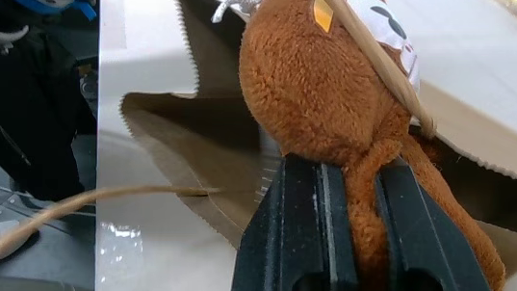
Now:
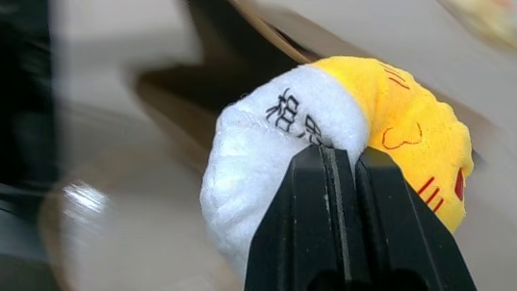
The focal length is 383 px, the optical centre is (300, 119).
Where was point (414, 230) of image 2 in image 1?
on the gripper
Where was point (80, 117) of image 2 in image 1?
[107, 145]
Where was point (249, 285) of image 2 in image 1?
on the gripper
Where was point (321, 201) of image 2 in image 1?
on the gripper
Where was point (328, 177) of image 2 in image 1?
on the gripper
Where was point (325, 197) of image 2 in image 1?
on the gripper
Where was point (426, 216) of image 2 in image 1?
on the gripper
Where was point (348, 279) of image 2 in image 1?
on the gripper
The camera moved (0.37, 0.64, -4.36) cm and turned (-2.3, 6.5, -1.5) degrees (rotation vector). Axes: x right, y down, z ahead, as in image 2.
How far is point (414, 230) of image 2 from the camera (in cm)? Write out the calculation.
In image 1: it moves with the camera, so can't triangulate
Depth ≈ 6.5 cm
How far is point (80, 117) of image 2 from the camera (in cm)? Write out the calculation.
In image 1: (107, 145)
Lens distortion: small
Corrected for the turn = (107, 145) rotated by (2.3, -6.5, 1.5) degrees = (49, 125)
Parallax in x = 49 − 80 = -31 px
Pixels from centre = 49 − 300 = -251 px
Depth = (focal length × move right − pixels from centre × move ahead) ÷ parallax = (383 × 0.37 − (-251) × (-4.36)) ÷ (-31) = (141.71 − 1094.36) ÷ (-31) = -952.65 ÷ (-31) = 30.7 cm
